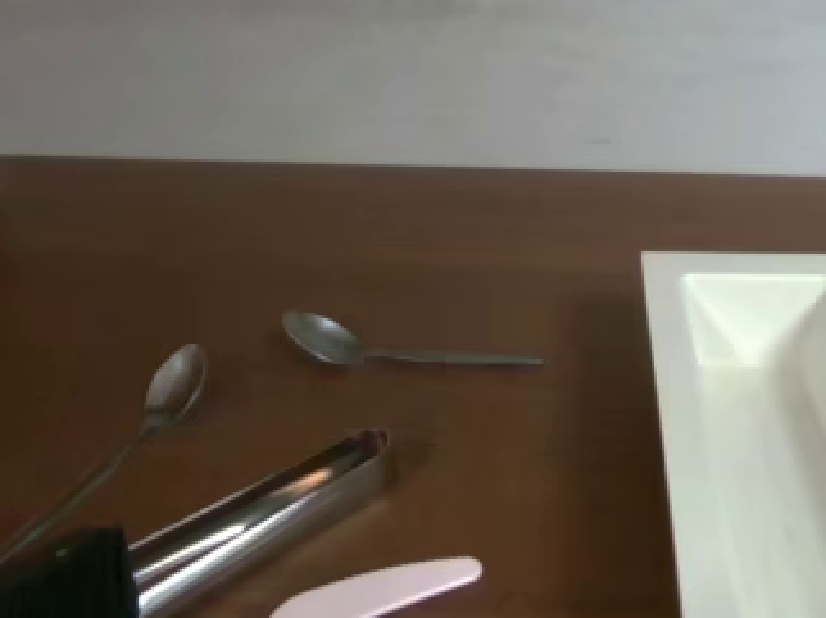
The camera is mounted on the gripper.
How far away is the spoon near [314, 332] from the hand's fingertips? approx. 34.4 cm
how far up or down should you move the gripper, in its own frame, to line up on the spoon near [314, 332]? 14.0 cm down
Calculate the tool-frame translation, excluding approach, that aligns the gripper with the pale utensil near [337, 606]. 6.8 cm left, then 16.1 cm down
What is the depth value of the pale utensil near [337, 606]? approx. 29.1 cm
